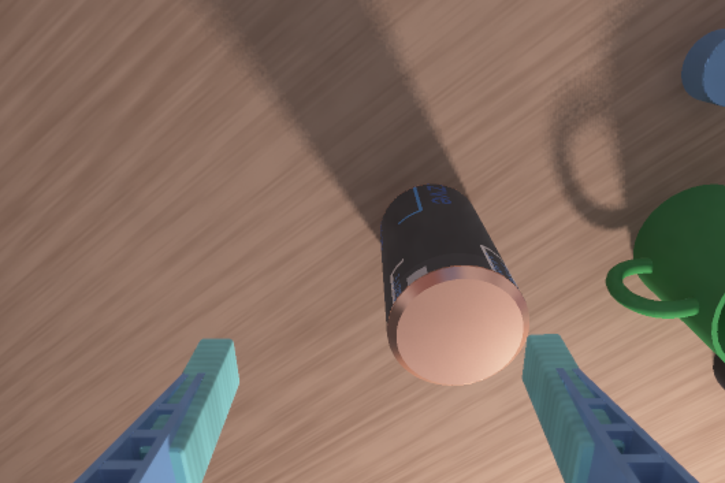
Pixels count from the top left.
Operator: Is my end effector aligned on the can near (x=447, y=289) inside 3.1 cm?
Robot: Nope
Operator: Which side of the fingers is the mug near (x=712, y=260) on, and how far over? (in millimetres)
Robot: Right by 185 mm
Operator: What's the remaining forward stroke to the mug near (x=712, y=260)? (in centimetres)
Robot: About 15.3 cm
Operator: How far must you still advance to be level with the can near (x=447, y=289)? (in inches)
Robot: About 3.7 in
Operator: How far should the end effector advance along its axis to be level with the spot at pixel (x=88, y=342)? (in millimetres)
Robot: About 214 mm
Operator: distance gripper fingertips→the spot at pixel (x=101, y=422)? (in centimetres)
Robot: About 38.1 cm
